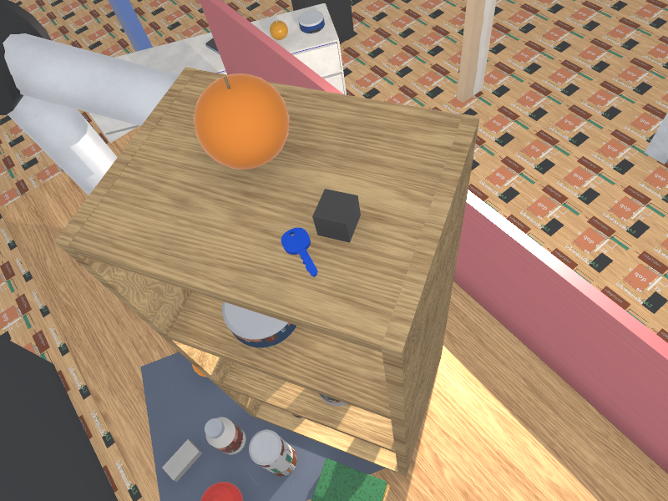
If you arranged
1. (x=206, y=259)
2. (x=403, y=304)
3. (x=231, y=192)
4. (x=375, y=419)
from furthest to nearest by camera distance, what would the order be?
(x=375, y=419) > (x=231, y=192) > (x=206, y=259) > (x=403, y=304)

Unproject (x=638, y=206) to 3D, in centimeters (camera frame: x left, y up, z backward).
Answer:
(-113.2, 16.3, -186.0)

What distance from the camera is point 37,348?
73.76 inches

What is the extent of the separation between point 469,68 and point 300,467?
1.781 m

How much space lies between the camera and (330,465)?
84.8 centimetres

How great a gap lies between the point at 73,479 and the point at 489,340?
1.209 m

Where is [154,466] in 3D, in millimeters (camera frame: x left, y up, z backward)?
(331, -397, -920)

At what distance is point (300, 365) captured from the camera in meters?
0.547

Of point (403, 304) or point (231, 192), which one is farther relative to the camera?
point (231, 192)

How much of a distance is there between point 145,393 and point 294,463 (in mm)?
340

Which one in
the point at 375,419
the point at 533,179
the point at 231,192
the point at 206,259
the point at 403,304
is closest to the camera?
the point at 403,304

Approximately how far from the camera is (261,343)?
1.796 ft

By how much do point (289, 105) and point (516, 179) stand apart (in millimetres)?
1712

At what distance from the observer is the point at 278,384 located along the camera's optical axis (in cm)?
74.6

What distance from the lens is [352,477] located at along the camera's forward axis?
834 millimetres

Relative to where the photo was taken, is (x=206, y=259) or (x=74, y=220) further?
(x=74, y=220)

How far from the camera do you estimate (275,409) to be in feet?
3.050

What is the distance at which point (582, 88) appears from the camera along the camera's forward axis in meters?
2.202

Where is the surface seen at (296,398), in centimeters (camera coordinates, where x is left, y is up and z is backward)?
(5.4, -21.7, -73.2)

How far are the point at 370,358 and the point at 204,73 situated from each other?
13.61 inches

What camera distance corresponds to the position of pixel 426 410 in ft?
2.984

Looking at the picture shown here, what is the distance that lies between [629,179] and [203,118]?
1985mm

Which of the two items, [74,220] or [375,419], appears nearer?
[74,220]
